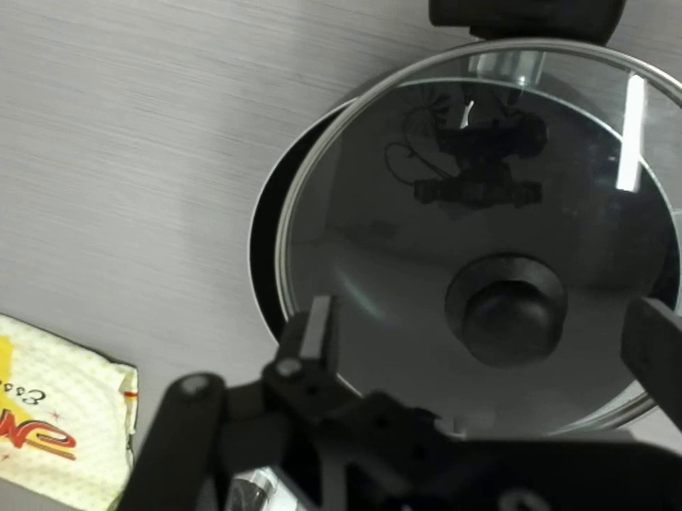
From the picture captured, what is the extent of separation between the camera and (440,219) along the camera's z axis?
264 mm

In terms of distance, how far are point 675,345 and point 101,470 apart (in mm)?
662

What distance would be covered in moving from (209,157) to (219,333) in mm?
177

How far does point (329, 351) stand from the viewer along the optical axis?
0.13 metres

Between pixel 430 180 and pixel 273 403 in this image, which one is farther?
pixel 430 180

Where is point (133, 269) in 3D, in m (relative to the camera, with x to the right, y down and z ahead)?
(-0.189, 0.013, 0.494)

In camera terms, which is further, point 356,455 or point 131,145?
point 131,145

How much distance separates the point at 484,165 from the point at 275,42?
186mm

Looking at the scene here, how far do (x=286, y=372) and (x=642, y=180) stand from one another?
0.690ft

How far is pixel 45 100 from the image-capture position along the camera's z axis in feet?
1.41

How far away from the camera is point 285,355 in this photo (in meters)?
0.12

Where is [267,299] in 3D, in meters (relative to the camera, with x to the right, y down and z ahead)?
(-0.045, 0.028, 0.330)

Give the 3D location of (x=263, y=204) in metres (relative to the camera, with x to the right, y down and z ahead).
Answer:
(-0.044, -0.029, 0.303)

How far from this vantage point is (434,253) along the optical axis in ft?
0.89

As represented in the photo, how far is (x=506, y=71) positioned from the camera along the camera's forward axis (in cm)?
24.1

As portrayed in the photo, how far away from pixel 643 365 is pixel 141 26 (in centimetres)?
38.0

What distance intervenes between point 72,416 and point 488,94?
0.57 meters

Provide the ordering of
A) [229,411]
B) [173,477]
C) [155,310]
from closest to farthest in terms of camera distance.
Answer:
[173,477] → [229,411] → [155,310]

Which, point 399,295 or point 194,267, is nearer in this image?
point 399,295

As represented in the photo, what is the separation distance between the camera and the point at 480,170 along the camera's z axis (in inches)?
9.94

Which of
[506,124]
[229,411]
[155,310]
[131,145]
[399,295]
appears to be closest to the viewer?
[229,411]

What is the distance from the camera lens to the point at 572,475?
85 mm

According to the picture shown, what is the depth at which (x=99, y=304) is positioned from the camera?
20.72 inches
